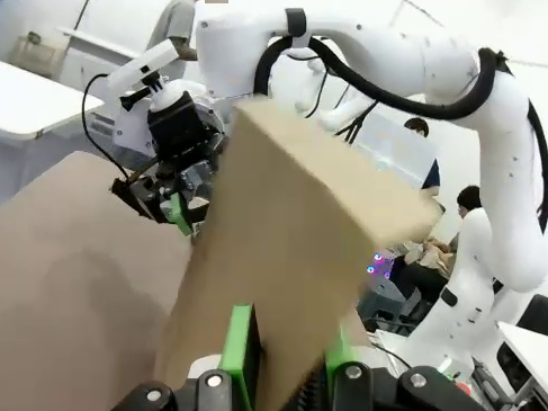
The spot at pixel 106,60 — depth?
Approx. 304.6 cm
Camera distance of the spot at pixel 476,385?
Approx. 86.7 cm
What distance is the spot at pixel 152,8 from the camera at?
Approx. 336.5 cm
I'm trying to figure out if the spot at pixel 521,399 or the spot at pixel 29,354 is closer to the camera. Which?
The spot at pixel 29,354
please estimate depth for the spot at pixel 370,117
Approx. 263.7 cm
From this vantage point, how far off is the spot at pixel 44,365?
Approx. 30.2 cm
